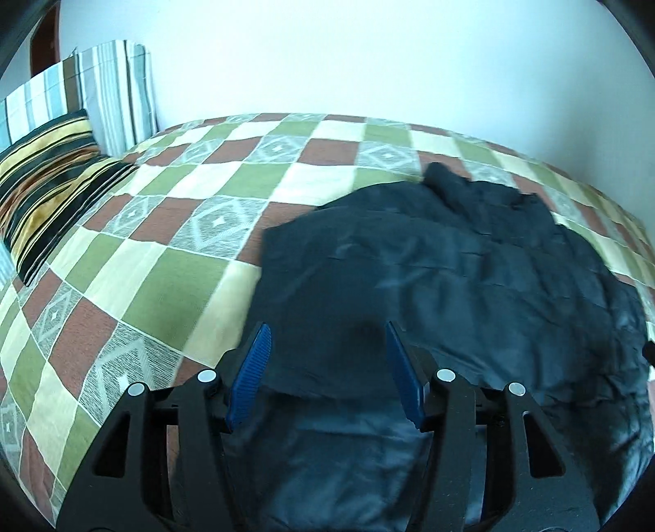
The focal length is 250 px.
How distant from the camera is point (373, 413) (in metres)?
0.12

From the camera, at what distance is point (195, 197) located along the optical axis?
324mm

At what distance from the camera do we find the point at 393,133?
0.45m

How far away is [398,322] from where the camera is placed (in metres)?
0.17

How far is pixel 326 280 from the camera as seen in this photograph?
0.19 meters

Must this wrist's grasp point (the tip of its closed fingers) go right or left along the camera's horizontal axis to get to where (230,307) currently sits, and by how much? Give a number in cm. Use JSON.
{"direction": "left", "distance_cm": 8.3}

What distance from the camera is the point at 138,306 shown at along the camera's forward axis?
7.83 inches

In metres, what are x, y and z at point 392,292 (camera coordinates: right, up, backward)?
(0.049, -0.020, -0.183)

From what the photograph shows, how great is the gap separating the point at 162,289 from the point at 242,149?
31.9 cm

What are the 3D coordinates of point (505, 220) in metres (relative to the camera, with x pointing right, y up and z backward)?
(0.217, 0.054, -0.248)

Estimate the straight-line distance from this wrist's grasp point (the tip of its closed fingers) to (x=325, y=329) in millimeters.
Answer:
32

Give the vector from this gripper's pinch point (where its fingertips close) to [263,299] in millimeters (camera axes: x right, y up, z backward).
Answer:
(-46, 10, -48)

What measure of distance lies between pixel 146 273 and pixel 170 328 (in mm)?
87

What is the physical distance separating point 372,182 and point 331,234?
14.3 cm

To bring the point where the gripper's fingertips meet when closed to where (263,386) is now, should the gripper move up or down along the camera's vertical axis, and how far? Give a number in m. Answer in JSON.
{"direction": "down", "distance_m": 0.038}

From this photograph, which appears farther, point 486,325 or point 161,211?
point 161,211

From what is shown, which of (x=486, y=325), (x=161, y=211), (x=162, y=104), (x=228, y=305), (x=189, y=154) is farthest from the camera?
(x=162, y=104)

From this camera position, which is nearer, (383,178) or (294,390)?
(294,390)

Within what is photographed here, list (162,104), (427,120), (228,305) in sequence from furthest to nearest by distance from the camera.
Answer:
(162,104) → (427,120) → (228,305)

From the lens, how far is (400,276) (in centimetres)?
19.3

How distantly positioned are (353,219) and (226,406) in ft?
0.66

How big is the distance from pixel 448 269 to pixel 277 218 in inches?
7.43

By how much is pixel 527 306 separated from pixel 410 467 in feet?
0.56

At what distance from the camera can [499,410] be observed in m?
0.06

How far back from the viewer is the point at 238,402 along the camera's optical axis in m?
0.07

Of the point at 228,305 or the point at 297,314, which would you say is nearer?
the point at 297,314

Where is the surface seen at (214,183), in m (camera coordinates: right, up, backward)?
(-0.172, 0.125, -0.346)
